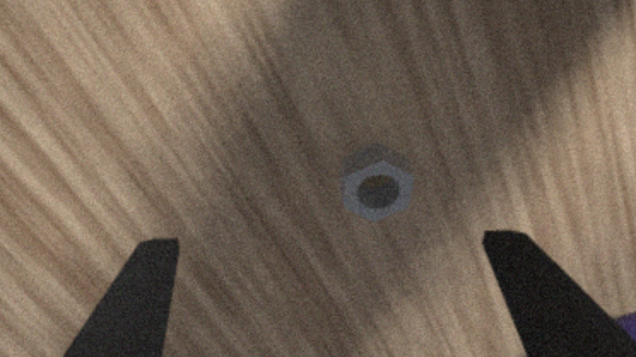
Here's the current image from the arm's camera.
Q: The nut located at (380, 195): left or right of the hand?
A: right
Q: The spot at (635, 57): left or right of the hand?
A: right
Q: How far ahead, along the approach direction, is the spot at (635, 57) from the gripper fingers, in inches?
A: roughly 1 in
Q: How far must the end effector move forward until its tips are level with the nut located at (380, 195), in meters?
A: roughly 0.02 m
